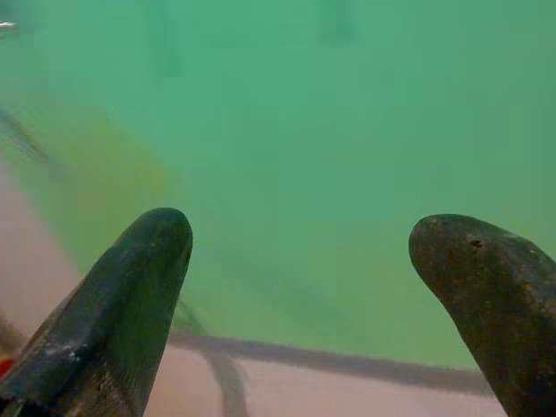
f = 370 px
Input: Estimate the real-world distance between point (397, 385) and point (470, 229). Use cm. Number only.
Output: 27.4
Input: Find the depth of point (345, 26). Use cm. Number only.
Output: 16.9
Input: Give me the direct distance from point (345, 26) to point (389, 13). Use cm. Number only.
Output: 2.0
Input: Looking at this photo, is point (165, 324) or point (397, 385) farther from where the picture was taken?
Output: point (397, 385)
